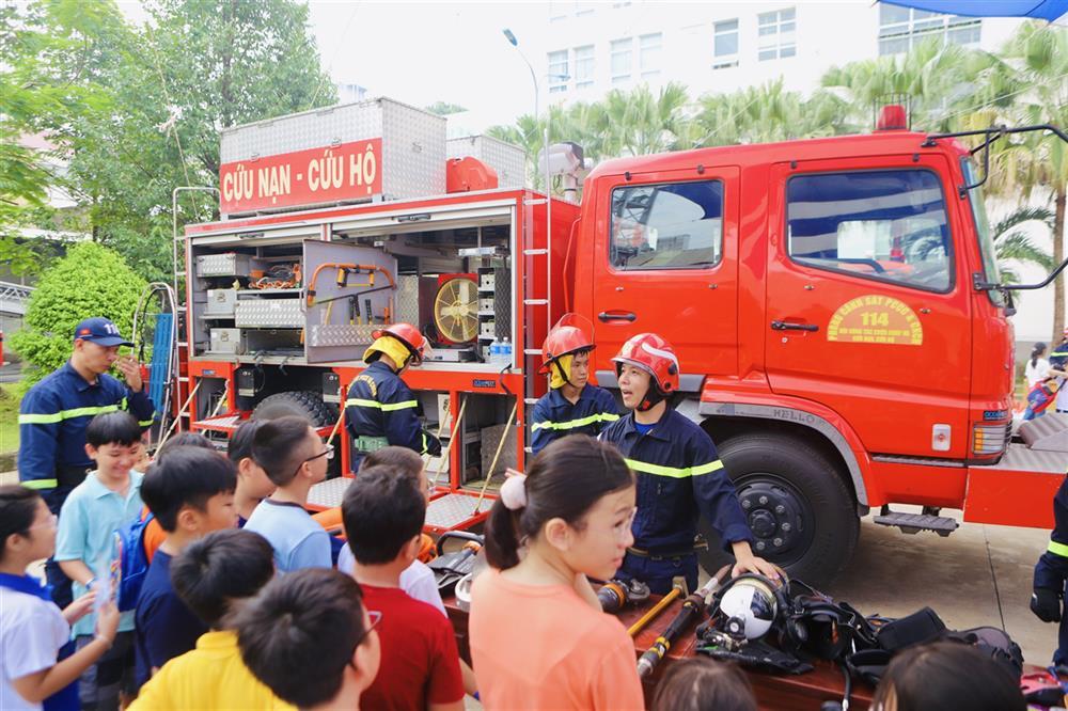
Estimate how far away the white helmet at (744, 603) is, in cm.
223.0
